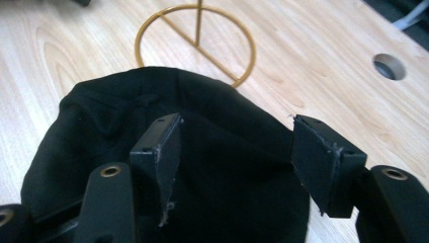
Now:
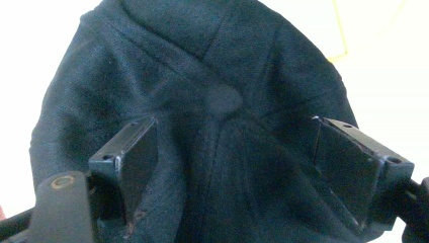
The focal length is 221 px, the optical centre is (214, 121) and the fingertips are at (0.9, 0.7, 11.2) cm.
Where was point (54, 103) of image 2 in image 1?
[43, 148]
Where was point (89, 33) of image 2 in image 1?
[67, 105]
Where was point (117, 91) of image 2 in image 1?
[88, 137]
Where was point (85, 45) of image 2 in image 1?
[64, 112]
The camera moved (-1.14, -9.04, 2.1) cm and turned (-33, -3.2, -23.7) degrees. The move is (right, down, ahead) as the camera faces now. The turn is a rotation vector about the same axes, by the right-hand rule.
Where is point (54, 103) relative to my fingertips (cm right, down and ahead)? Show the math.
In image 1: (43, 148)
Lens distortion: small
With the camera's turn undone = (43, 148) rotated by (33, 3.2, 23.7) degrees = (62, -67)
Shift in y = -67 - 103 = -170 px
Pixels from centre = -67 - 121 = -188 px
Depth = (focal length * move down - pixels from centre * move ahead) / shift = (221 * (-9.04) - (-188) * 2.1) / (-170) = (-1997.84 - (-394.8)) / (-170) = -1603.04 / (-170) = 9.4 cm
Right of the camera = (x - centre x) * depth / focal length = (54 - 214) * 9.4 / 221 = -6.8 cm
Down from the camera = (y - centre y) * depth / focal length = (103 - 121) * 9.4 / 221 = -0.8 cm
From the fingertips = (right, down, depth) - fingertips = (-6.8, -0.8, 9.4) - (0.9, 0.7, 11.2) = (-7.7, -1.5, -1.8) cm
Between the fingers? no
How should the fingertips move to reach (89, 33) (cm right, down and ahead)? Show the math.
In image 1: (67, 105)
Lens distortion: small
With the camera's turn undone = (67, 105) rotated by (33, 3.2, 23.7) degrees = (92, -122)
Shift in y = -122 - 33 = -155 px
Pixels from centre = -122 - 121 = -243 px
Depth = (focal length * move down - pixels from centre * move ahead) / shift = (221 * (-9.04) - (-243) * 2.1) / (-155) = (-1997.84 - (-510.3)) / (-155) = -1487.54 / (-155) = 9.6 cm
Right of the camera = (x - centre x) * depth / focal length = (89 - 214) * 9.6 / 221 = -5.4 cm
Down from the camera = (y - centre y) * depth / focal length = (33 - 121) * 9.6 / 221 = -3.8 cm
From the fingertips = (right, down, depth) - fingertips = (-5.4, -3.8, 9.6) - (0.9, 0.7, 11.2) = (-6.3, -4.5, -1.6) cm
Between the fingers? no
